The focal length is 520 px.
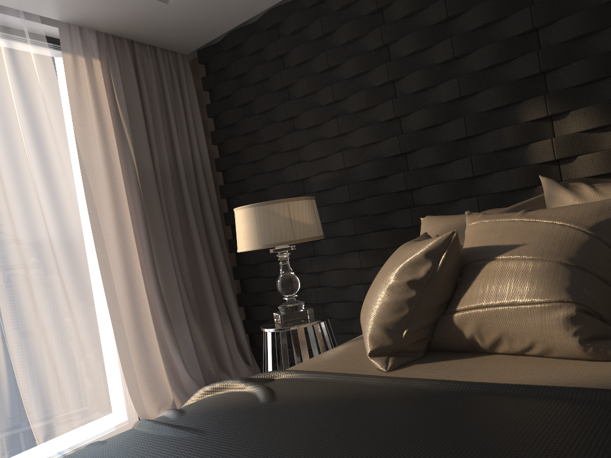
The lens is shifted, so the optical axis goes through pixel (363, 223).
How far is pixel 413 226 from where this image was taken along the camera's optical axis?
2885 millimetres

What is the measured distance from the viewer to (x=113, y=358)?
3.09 m

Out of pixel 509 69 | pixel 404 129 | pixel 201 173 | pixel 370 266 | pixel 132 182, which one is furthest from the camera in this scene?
pixel 201 173

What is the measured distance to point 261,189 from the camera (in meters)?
3.62

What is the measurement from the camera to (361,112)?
3009mm

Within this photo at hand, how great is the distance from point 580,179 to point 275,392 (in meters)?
1.61

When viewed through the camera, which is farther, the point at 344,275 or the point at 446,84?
the point at 344,275

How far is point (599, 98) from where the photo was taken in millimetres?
2241

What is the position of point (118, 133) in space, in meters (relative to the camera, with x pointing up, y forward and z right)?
(0.56, 3.27, -1.52)

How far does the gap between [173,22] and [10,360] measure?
2.15 meters

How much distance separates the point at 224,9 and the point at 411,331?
255 centimetres

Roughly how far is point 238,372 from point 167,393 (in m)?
0.50

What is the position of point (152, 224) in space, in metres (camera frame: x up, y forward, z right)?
(0.00, 3.39, -1.36)

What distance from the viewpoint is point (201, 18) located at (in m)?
3.32

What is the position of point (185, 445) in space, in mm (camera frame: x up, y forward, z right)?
(-500, 1182, -400)

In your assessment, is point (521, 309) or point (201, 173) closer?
point (521, 309)

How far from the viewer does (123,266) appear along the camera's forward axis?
3.19 meters

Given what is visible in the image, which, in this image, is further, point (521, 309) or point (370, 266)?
point (370, 266)

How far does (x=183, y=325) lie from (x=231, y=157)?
1.21m

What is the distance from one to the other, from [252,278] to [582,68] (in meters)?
2.49

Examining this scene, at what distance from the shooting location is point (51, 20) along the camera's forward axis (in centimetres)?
310

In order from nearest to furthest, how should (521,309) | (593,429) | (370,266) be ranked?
(593,429)
(521,309)
(370,266)

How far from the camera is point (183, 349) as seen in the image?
3364mm
